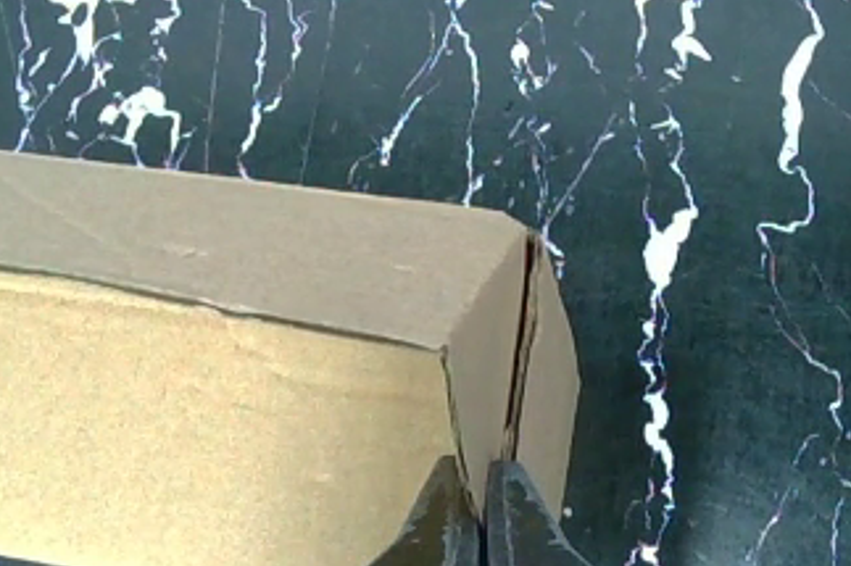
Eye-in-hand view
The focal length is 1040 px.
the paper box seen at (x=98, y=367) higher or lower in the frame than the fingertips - higher
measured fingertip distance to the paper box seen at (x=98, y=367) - 5.7 cm
